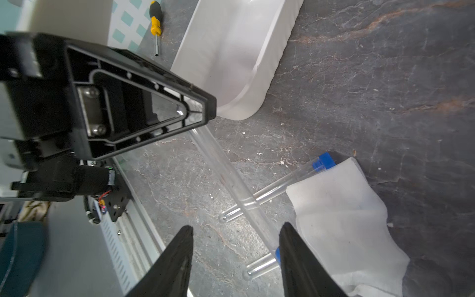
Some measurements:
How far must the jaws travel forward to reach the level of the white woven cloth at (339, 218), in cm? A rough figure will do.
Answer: Roughly 6 cm ahead of the tips.
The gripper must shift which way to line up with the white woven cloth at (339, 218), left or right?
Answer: From what I can see, right.
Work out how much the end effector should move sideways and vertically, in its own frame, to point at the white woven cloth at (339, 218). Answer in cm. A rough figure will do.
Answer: You'd move 11 cm right and 5 cm down.
